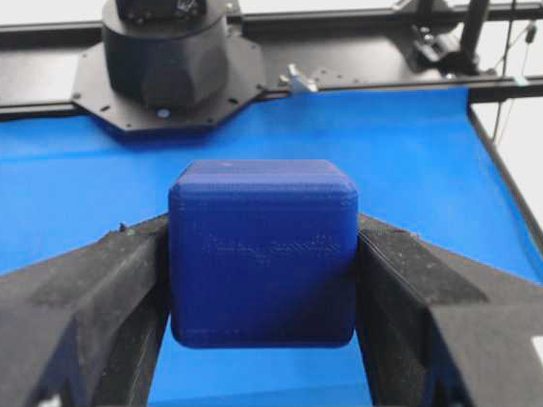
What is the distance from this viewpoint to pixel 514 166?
583 millimetres

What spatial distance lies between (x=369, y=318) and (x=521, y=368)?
0.182 ft

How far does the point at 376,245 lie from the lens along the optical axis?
5.09 inches

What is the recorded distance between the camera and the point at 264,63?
0.701 meters

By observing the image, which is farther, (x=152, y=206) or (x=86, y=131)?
(x=86, y=131)

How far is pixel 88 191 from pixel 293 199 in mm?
441

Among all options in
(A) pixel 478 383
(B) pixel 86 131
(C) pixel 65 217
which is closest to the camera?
(A) pixel 478 383

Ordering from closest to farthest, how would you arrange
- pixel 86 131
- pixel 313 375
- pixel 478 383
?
pixel 478 383 → pixel 313 375 → pixel 86 131

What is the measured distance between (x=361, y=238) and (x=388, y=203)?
413mm

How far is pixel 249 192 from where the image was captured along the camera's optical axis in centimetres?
13.4

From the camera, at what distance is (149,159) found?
1.879 ft

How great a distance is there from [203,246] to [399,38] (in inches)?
26.34

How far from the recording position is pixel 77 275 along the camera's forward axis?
11.0cm

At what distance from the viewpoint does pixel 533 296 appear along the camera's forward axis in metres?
0.096

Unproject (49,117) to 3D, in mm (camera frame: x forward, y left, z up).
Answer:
(606, 222, 86)

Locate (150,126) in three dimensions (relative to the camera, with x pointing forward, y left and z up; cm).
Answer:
(57.5, 11.4, 7.3)

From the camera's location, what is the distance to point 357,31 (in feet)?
2.483

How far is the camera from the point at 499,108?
643mm

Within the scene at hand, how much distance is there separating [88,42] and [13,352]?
69.4 cm

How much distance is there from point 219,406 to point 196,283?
0.959ft

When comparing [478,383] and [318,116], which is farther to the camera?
[318,116]

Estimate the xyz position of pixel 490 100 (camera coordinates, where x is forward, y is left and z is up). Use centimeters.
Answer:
(65.8, -23.3, 11.0)

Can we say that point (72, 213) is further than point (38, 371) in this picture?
Yes
